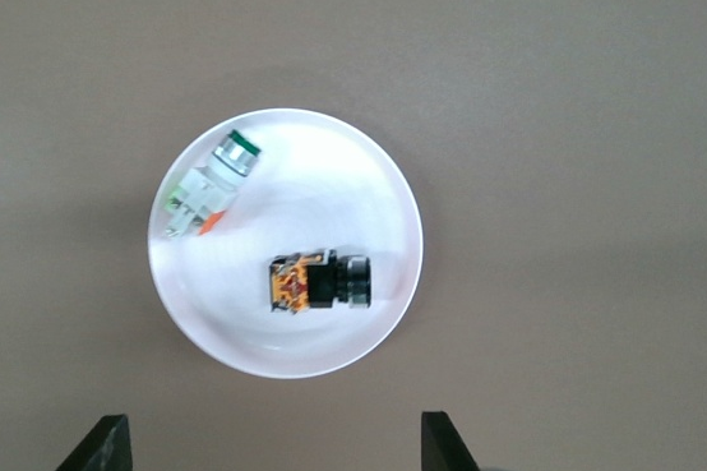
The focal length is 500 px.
> Work out how far the orange switch at pixel (318, 284) is from the camera's viewpoint. Answer in m. Format: JSON
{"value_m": 0.325}
> left/right + up/down from the tool axis to the orange switch at pixel (318, 284)
Answer in m. Format: JSON Use signs: + is right and down.
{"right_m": 0.019, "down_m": -0.013}
